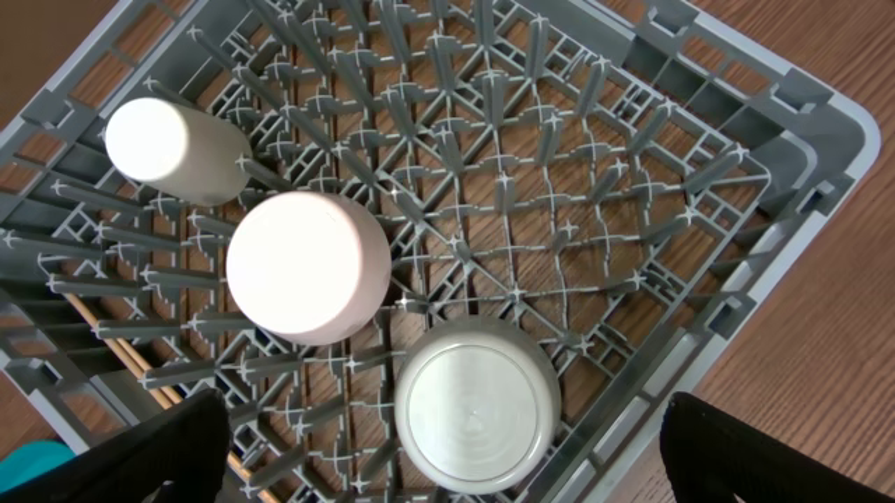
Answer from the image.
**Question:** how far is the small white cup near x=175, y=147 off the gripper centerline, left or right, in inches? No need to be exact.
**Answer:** 7 in to the left.

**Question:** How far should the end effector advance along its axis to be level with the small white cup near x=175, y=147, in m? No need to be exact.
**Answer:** 0.23 m.

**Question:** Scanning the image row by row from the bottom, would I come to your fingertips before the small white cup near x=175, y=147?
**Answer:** Yes.

